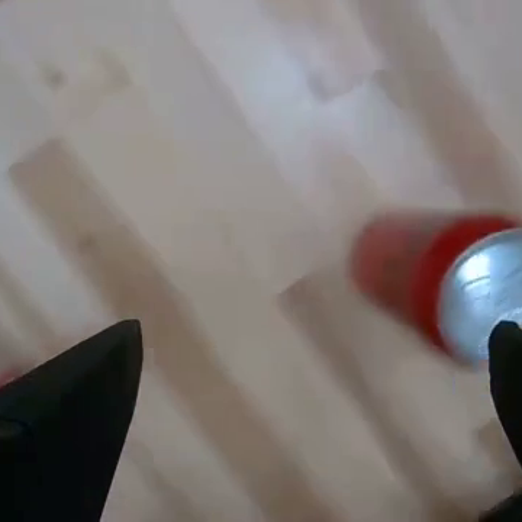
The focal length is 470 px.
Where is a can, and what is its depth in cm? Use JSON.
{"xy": [461, 273], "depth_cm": 16.8}
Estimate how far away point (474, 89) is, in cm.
28.1
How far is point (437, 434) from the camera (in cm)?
30.6
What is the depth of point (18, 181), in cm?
26.8
